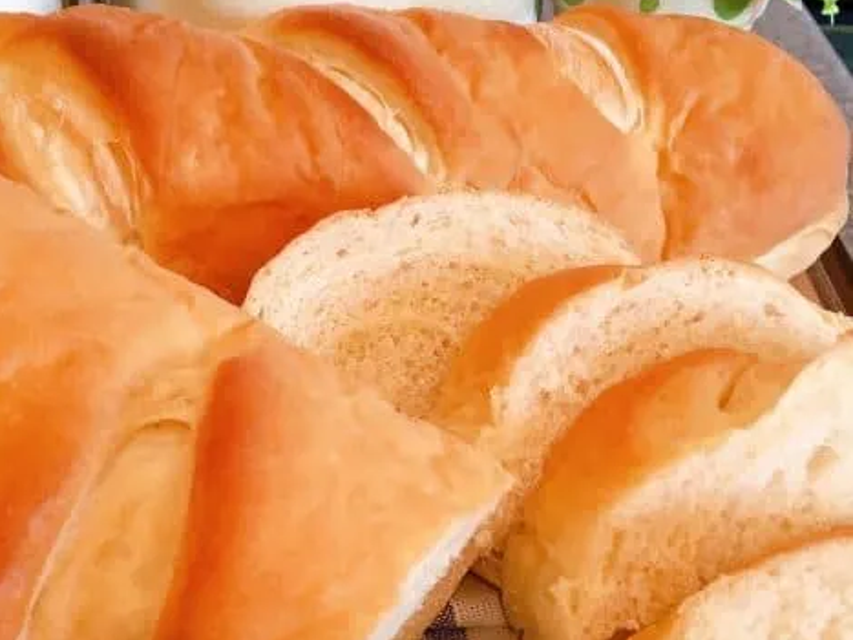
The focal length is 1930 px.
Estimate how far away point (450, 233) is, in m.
0.500
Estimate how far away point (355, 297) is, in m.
0.495
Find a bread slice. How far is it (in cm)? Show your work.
Pixel: (612, 344)
Endpoints: (437, 399), (795, 289)
Size in the image = √((795 - 437)² + (399 - 289)²) = 375 px
Actual size ≈ 9.2 cm
Depth = focal length · actual size / size in the image = 1930 · 9.2 / 375 = 47.3 cm
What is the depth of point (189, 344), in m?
0.410
